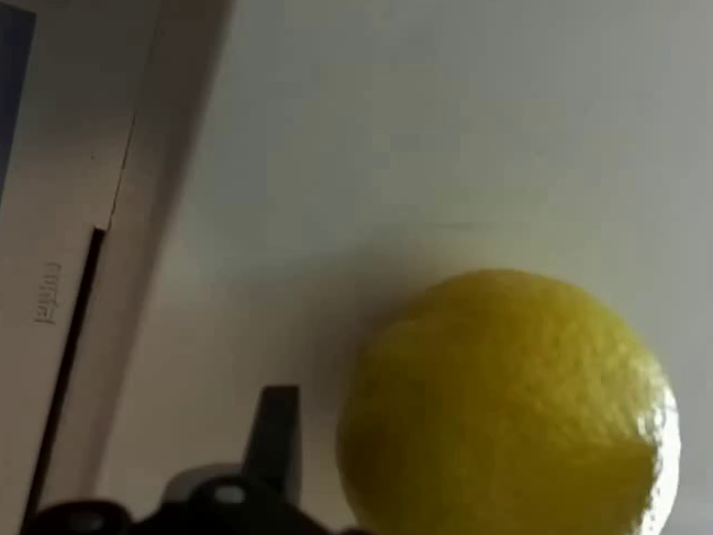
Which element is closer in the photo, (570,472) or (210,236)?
(570,472)

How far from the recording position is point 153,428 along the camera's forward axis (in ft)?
0.560

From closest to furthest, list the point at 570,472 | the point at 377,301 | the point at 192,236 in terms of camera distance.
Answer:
the point at 570,472
the point at 192,236
the point at 377,301

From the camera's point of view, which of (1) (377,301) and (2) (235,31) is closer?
(2) (235,31)

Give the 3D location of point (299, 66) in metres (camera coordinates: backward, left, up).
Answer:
(-0.153, 0.011, 0.037)

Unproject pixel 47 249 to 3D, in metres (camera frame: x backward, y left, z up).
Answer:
(-0.322, 0.121, 0.007)

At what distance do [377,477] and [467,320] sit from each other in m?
0.033

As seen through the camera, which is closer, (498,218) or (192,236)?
(192,236)

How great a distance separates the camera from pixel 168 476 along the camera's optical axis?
0.176 meters

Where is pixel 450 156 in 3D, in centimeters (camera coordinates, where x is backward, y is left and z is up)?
(-17.1, -2.0, 2.3)

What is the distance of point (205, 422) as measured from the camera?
0.175 meters

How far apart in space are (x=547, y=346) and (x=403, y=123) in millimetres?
55

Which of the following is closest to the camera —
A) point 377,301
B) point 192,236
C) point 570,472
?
point 570,472

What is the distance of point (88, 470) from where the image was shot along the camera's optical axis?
0.175 m

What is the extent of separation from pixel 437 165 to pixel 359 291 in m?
0.032

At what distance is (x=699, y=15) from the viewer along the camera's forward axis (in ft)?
0.594

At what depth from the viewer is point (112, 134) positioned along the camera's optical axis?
314 mm

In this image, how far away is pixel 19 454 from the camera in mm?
351

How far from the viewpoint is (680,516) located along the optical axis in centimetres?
24.9

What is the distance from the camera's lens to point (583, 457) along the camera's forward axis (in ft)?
0.445

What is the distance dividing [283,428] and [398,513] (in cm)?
2.7

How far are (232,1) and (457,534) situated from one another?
0.331ft

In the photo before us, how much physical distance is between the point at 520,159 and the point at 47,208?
20.7 cm
